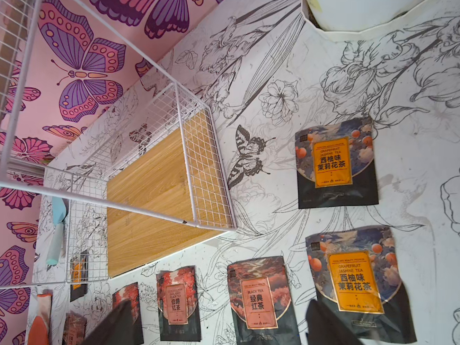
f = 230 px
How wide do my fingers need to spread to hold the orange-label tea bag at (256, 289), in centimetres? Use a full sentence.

The true width of the orange-label tea bag at (256, 289) is 3.7 cm.

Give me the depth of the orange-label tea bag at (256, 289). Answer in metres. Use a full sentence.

The distance from the camera to the orange-label tea bag at (256, 289) is 0.279 m.

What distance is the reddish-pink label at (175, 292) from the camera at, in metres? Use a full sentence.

The distance from the camera to the reddish-pink label at (175, 292) is 0.355 m.

